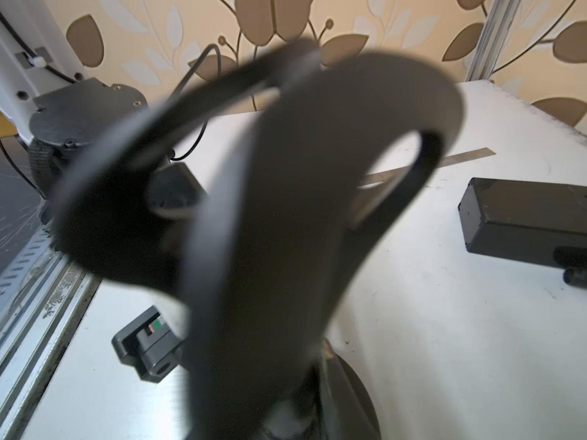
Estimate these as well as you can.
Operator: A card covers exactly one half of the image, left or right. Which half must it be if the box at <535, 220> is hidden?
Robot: right
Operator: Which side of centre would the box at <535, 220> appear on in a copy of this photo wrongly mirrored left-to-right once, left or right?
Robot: left
